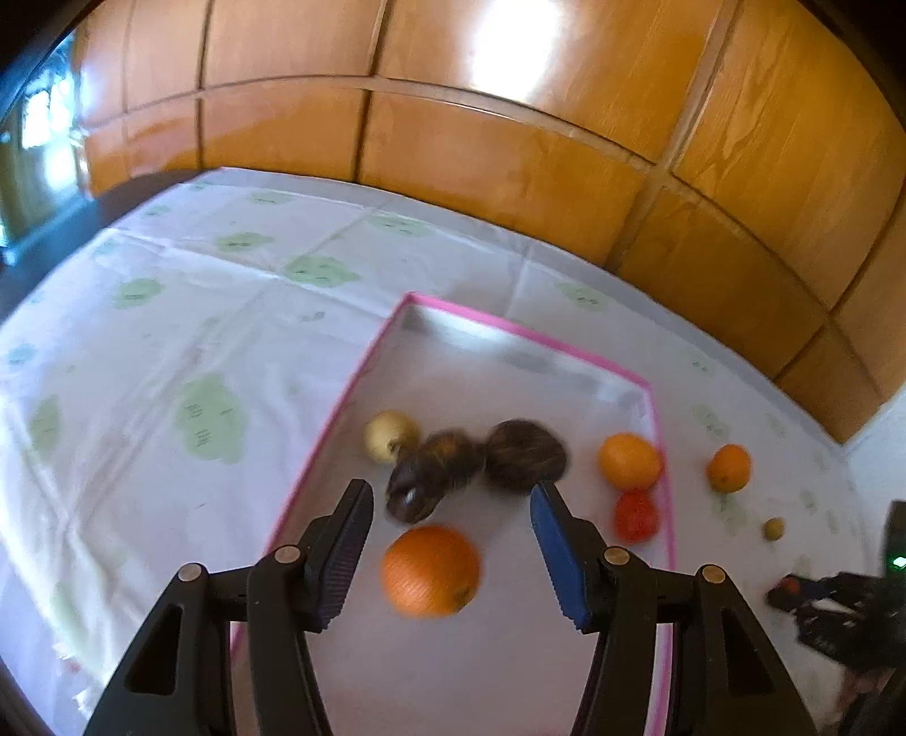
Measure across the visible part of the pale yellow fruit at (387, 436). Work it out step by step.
Actual size ≈ 2.7 cm
Endpoints: (367, 451), (412, 420)
Apparent size = sqrt((412 - 367)^2 + (451 - 420)^2) = 55 px
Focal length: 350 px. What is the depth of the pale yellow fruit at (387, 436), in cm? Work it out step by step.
Distance from the camera = focal length * actual size / apparent size = 350 * 2.7 / 55 = 17.2 cm
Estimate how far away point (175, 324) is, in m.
0.20
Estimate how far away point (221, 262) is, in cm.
25.6
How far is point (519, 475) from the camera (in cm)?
16.4
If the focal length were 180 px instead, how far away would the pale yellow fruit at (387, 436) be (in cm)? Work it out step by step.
Distance from the camera = focal length * actual size / apparent size = 180 * 2.7 / 55 = 8.8 cm
